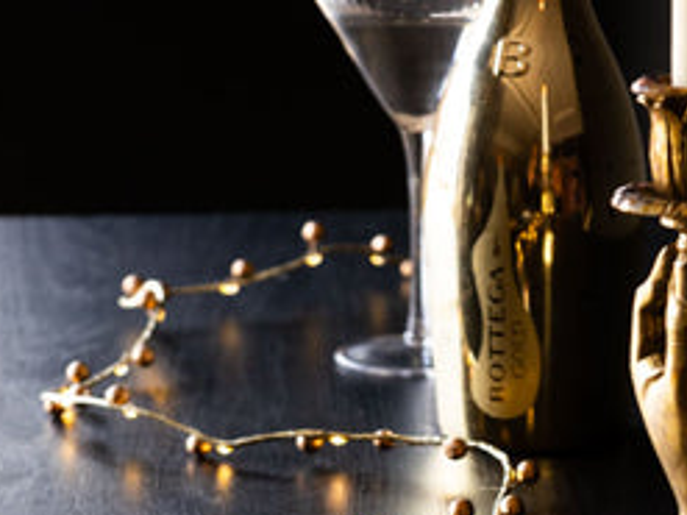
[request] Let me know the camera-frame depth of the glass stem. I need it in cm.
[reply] 155
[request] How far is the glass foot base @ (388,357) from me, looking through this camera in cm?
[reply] 156
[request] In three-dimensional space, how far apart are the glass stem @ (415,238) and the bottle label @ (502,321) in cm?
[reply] 20
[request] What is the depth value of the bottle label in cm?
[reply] 136
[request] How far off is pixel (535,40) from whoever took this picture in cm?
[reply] 135
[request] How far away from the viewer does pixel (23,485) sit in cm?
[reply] 139
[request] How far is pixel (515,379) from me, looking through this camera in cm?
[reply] 138
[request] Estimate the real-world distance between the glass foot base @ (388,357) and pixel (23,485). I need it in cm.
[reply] 24
